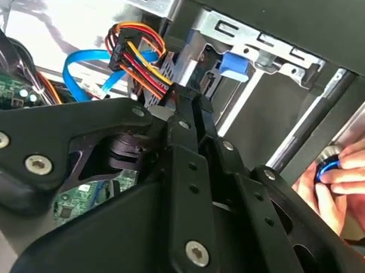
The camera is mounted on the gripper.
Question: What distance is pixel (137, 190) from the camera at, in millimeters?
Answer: 82mm

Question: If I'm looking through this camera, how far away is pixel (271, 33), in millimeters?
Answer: 148mm

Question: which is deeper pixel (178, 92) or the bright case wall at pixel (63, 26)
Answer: The bright case wall at pixel (63, 26)

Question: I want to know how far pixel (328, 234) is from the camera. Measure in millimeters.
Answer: 101mm

